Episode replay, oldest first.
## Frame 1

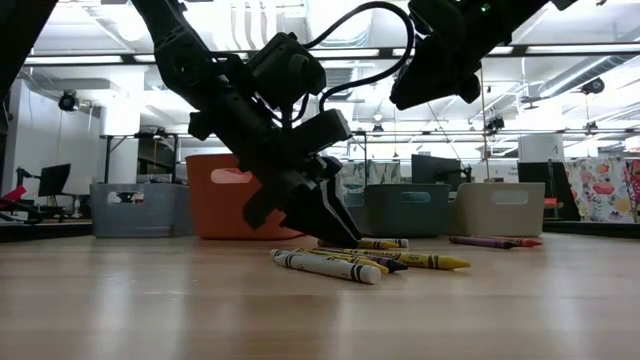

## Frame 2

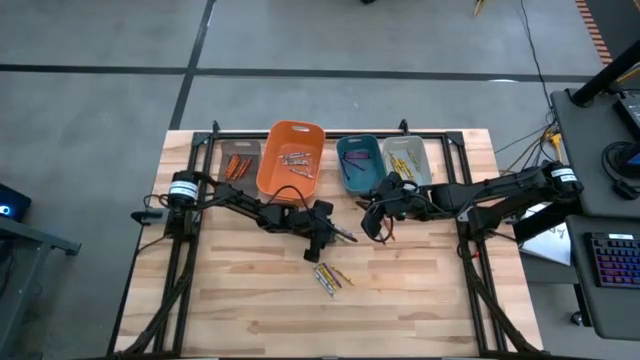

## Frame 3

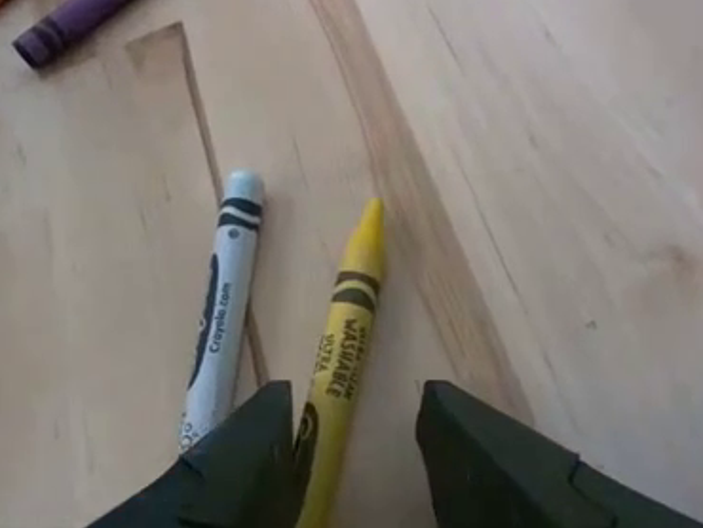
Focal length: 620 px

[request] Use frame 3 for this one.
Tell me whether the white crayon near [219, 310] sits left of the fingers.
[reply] Yes
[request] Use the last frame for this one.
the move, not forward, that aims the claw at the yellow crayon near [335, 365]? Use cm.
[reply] Left 0.5 cm, up 0.7 cm
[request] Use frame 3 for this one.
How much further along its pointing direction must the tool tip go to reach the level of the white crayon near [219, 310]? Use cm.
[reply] 1.7 cm
